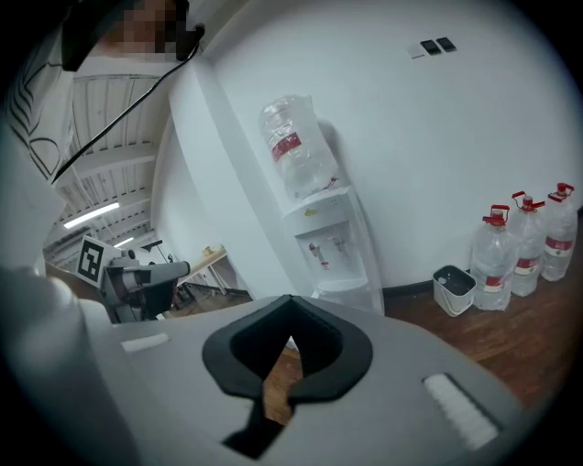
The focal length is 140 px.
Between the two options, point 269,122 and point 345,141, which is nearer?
point 269,122

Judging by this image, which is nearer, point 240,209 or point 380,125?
point 380,125

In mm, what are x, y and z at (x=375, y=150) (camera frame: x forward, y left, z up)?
(551, -407, 401)

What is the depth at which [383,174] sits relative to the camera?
1.896 feet

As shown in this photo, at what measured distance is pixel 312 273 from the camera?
2.148 feet

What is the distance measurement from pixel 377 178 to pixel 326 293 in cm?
63.1

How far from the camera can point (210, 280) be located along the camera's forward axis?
7.617 ft

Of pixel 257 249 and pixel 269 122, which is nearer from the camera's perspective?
pixel 269 122

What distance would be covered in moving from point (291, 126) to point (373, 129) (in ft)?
1.33

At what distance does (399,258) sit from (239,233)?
102.6cm

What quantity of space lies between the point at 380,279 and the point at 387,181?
0.62m

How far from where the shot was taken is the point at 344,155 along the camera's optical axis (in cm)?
63.2

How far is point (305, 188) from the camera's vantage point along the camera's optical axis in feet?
1.88

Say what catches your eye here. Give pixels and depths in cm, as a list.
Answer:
- dispenser [329, 246]: 55.6 cm

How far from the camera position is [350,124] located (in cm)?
55.1

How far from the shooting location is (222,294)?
2126mm

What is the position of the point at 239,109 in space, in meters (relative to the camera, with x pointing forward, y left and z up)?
(0.767, 0.378, 0.895)

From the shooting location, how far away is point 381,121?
47.4cm
